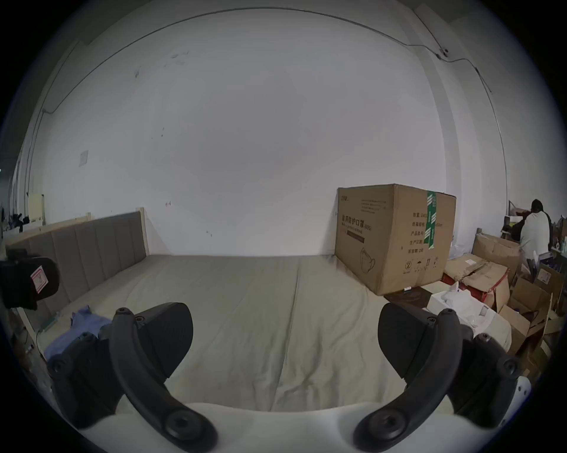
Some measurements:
1. Could you estimate how far the spot at pixel (223, 308) is from the camera? I need it in m. Round it. Digits only.
0.57
2. Could you estimate how far the spot at pixel (361, 166) is from the camera? I need it in m. Round it. Digits only.
1.12
3. How far into the scene is the spot at pixel (267, 295), counting from the camera? I need it in m. Round it. Digits only.
0.68
4. dist the spot at pixel (154, 115) to the spot at pixel (361, 166)? I need it in m. Round it. Digits only.
1.73
